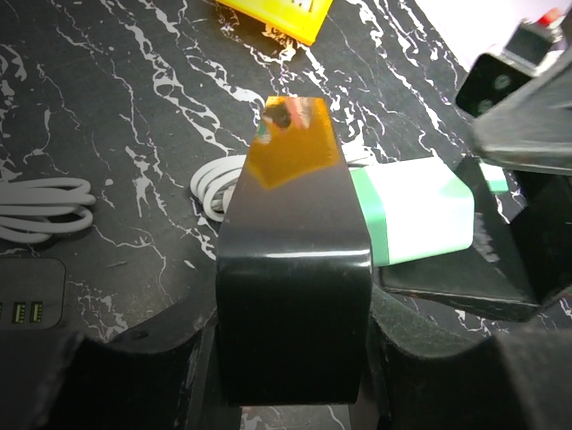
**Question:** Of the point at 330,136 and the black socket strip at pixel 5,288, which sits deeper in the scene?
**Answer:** black socket strip at pixel 5,288

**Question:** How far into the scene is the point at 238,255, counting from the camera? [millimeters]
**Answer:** 79

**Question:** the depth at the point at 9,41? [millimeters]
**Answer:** 336

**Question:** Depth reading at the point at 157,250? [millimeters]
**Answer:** 324

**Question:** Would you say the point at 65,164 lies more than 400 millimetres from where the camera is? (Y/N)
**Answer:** N

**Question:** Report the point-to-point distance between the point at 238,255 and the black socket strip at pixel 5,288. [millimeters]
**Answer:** 248

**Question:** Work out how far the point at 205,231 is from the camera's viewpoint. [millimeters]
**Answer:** 342

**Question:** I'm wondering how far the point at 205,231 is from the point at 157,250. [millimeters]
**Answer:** 43

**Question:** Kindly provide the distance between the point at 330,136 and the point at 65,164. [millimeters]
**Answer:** 270

